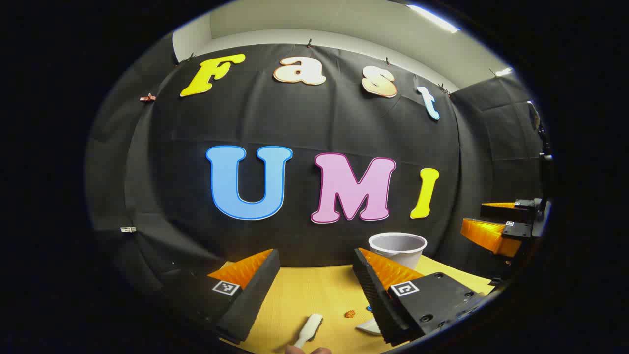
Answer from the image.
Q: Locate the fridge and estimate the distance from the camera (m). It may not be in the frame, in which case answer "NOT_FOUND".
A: NOT_FOUND
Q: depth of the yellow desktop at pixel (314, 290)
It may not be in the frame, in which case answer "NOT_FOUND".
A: 0.466m.
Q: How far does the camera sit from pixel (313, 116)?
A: 0.508m.
